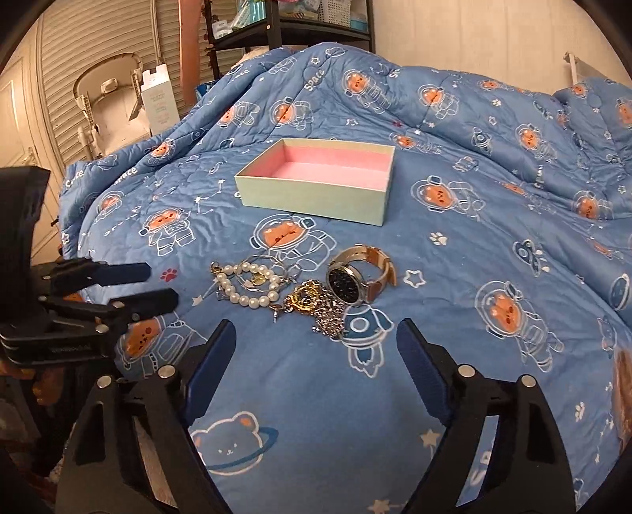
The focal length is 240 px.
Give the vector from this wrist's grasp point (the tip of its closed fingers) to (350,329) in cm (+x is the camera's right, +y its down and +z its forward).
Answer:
(2.7, 2.1, 5.4)

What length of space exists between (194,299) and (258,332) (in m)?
0.077

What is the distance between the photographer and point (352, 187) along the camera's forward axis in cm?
25.7

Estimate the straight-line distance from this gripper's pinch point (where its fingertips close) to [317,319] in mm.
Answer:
65

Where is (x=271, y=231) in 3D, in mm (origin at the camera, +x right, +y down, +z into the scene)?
(-53, -29, 286)

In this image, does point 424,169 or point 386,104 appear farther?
point 386,104

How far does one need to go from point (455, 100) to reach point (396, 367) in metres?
0.568

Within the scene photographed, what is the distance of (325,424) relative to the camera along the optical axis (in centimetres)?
12.9

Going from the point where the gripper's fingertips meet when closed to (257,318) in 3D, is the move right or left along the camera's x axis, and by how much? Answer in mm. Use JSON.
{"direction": "left", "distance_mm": 49}

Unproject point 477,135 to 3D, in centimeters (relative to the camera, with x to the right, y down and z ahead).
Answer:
(35.4, -26.2, 39.4)

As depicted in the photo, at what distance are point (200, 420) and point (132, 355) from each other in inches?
3.79

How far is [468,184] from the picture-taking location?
12.18 inches

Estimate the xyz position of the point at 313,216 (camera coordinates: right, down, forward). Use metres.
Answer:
(-0.002, -0.049, 0.307)

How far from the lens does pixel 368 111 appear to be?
505 millimetres

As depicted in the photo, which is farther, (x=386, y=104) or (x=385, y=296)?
(x=386, y=104)

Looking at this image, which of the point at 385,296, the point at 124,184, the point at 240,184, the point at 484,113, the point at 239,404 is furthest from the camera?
the point at 124,184

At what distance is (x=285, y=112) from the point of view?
1.677ft

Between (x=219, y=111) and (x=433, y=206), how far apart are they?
0.559 metres

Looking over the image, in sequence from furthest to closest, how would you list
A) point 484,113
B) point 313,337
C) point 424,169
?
point 484,113 > point 424,169 > point 313,337

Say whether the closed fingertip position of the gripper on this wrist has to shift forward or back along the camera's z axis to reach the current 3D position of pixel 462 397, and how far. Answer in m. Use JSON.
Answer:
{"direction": "back", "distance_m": 0.073}

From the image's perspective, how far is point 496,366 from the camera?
14.1 cm

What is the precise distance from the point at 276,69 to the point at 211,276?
21.00 inches

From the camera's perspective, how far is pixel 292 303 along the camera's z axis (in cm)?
20.3

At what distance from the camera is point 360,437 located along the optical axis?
0.121 m

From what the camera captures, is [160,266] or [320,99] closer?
[160,266]

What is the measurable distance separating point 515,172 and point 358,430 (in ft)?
1.814

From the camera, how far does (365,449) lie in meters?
0.114
